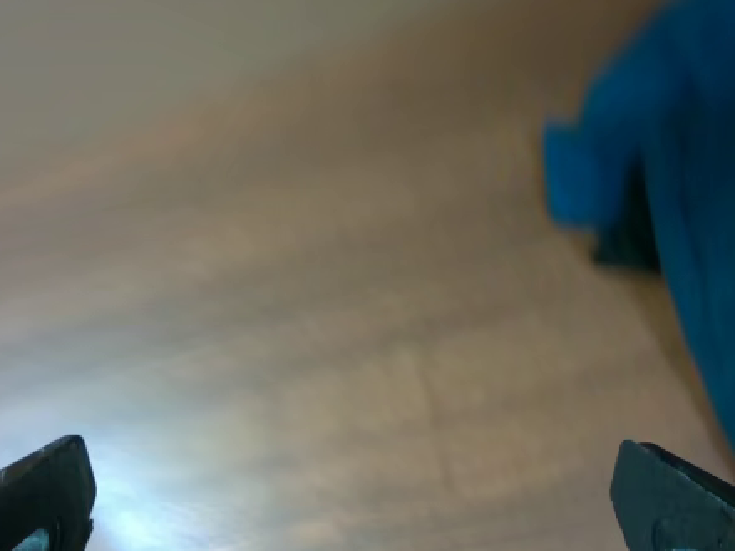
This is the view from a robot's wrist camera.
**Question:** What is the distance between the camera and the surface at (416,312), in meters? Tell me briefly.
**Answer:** The depth of the surface at (416,312) is 0.370 m.

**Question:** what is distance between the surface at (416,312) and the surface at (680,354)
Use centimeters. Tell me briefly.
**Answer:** The straight-line distance between the surface at (416,312) and the surface at (680,354) is 16.2 cm.

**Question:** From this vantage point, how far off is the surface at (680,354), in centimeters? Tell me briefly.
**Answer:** The camera sees the surface at (680,354) at a depth of 32.3 cm.

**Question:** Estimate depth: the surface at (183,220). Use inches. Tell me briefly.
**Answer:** In camera coordinates, the surface at (183,220) has a depth of 17.6 in.

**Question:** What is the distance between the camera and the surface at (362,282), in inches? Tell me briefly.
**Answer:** The surface at (362,282) sits 15.3 in from the camera.

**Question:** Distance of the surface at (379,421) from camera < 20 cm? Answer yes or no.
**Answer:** no

